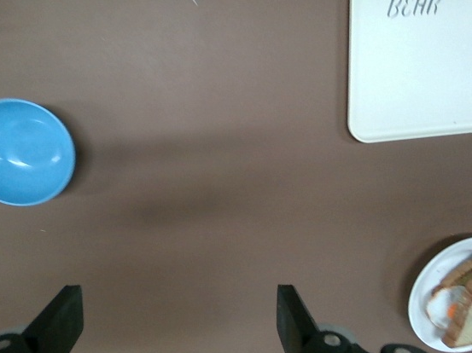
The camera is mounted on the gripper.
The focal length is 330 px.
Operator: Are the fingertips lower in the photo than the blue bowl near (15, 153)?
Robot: yes
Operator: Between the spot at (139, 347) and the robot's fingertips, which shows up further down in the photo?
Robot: the spot at (139, 347)
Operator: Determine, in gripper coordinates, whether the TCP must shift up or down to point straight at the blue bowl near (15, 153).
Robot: up
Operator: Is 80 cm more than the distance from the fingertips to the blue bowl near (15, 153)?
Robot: yes
